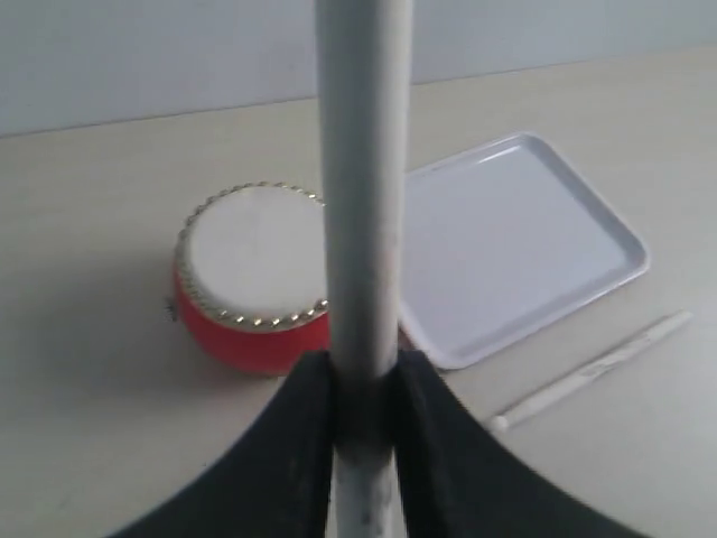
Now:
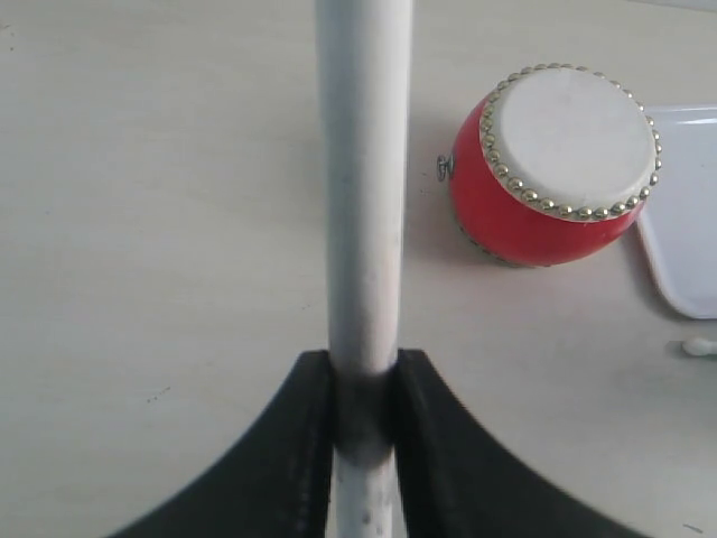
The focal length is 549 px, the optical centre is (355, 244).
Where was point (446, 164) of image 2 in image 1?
[170, 306]
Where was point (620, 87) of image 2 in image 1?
[301, 191]
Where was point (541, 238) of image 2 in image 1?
[269, 352]
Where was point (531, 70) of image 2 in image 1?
[214, 198]
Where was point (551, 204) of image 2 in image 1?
[258, 321]
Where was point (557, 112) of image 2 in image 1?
[244, 232]
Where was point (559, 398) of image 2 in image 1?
hidden
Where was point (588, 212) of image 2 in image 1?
[294, 317]
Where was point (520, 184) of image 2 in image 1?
[224, 312]
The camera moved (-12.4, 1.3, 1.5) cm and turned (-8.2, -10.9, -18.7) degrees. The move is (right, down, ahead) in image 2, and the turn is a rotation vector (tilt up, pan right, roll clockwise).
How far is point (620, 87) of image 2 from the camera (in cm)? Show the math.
Match in image 1: (301, 191)
Lens distortion: small
With the camera's turn undone = (301, 191) rotated by (8.2, 10.9, 18.7) degrees = (438, 113)
Parallax in x = 438 - 620 = -182 px
Pixels from centre = 438 - 355 = 83 px
Depth = (focal length * move right - pixels from centre * move ahead) / parallax = (549 * (-12.4) - 83 * 1.5) / (-182) = (-6807.6 - 124.5) / (-182) = -6932.1 / (-182) = 38.1 cm
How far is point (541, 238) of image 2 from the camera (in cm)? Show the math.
Match in image 1: (269, 352)
Lens distortion: small
With the camera's turn undone = (269, 352) rotated by (8.2, 10.9, 18.7) degrees = (356, 257)
Parallax in x = 356 - 541 = -185 px
Pixels from centre = 356 - 355 = 1 px
Depth = (focal length * move right - pixels from centre * move ahead) / parallax = (549 * (-12.4) - 1 * 1.5) / (-185) = (-6807.6 - 1.5) / (-185) = -6809.1 / (-185) = 36.8 cm
